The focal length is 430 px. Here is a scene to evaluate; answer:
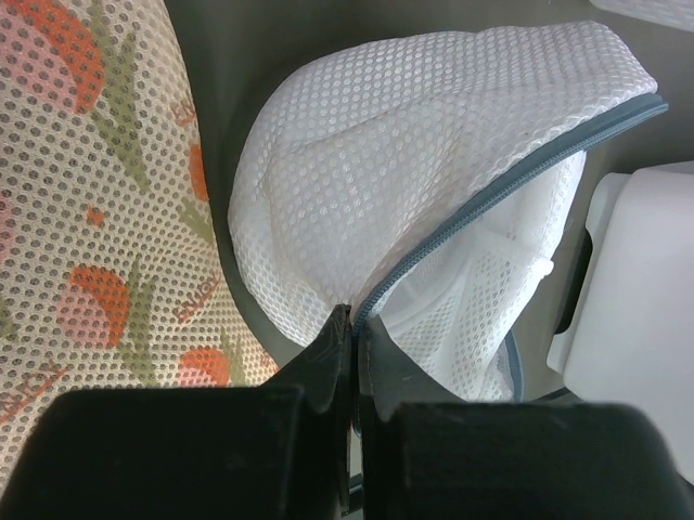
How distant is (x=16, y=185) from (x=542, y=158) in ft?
0.461

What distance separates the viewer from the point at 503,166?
0.388ft

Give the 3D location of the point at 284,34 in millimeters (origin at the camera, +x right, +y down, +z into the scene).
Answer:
(-30, -99, 183)

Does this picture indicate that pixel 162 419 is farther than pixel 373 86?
No

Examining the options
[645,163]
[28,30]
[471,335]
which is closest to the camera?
[28,30]

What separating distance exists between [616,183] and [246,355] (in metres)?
0.357

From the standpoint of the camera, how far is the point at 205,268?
157mm

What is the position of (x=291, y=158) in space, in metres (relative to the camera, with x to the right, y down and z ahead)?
(-0.023, -0.038, 0.156)

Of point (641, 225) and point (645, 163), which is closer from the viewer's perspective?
point (641, 225)

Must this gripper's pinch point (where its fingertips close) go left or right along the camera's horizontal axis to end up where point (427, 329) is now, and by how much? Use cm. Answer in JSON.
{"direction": "right", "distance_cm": 3.3}

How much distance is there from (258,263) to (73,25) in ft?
0.315

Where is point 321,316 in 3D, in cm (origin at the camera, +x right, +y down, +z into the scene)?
(-1.1, 2.0, 15.5)

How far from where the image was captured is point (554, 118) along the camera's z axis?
120 mm

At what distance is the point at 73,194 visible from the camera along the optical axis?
11.7 centimetres

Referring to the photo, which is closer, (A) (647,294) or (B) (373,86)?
(B) (373,86)

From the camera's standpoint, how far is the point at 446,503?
0.095 ft

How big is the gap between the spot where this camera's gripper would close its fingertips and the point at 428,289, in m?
0.053

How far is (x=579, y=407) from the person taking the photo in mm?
33

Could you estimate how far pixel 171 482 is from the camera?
0.030 meters

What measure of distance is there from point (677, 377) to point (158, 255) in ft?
1.278

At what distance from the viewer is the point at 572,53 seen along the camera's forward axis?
134mm

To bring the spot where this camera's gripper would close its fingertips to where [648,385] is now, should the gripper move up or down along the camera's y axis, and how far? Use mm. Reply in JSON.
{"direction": "down", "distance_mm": 87}

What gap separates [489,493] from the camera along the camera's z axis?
2.9cm

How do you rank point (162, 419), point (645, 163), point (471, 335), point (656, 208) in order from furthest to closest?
point (645, 163) > point (656, 208) > point (471, 335) > point (162, 419)

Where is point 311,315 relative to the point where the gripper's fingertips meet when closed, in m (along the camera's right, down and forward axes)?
(-0.016, 0.002, 0.010)

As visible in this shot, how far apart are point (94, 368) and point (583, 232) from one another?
402mm
